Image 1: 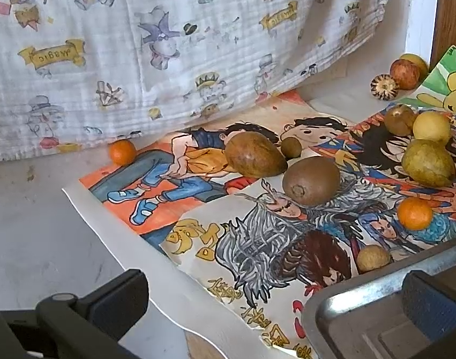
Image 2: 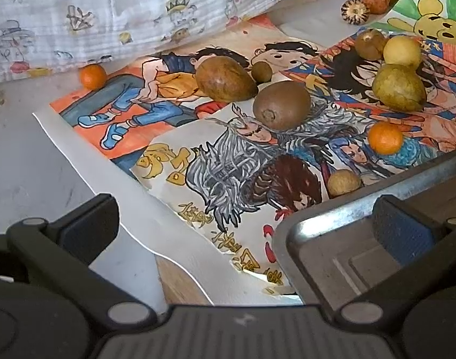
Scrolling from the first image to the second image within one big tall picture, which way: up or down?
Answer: Down.
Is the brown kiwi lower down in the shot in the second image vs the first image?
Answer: No.
